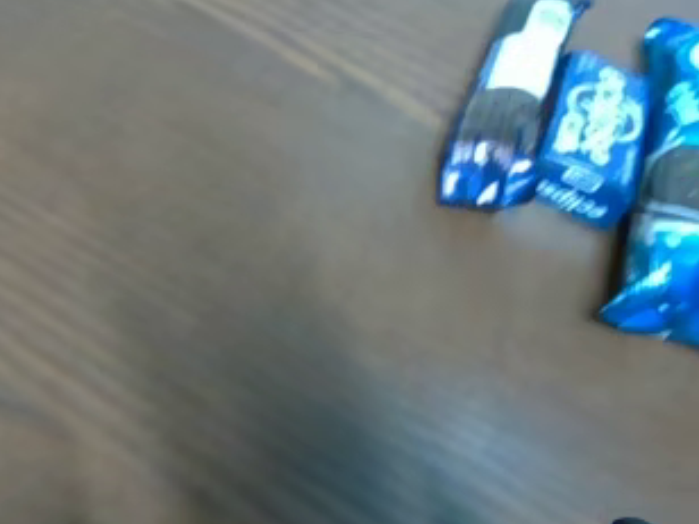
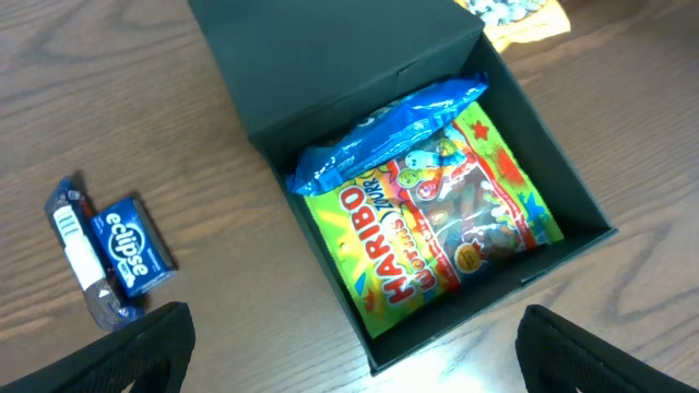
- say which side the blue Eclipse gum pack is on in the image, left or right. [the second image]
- left
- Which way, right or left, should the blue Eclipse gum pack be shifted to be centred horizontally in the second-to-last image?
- left
